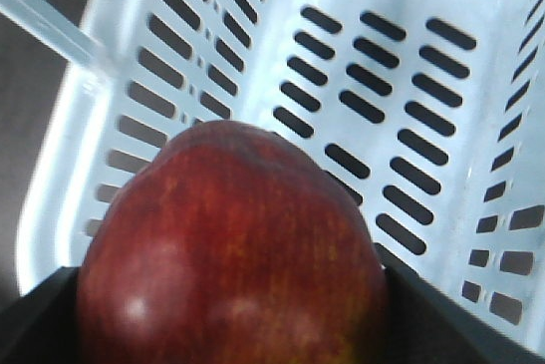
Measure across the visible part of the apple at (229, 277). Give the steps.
True span ≈ 6.1 cm
Opposite edges: (79, 277), (384, 277)
Span in the image = 384 - 79 = 305 px
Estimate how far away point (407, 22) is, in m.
0.32
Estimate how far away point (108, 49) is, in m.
0.21
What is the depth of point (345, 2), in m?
0.33
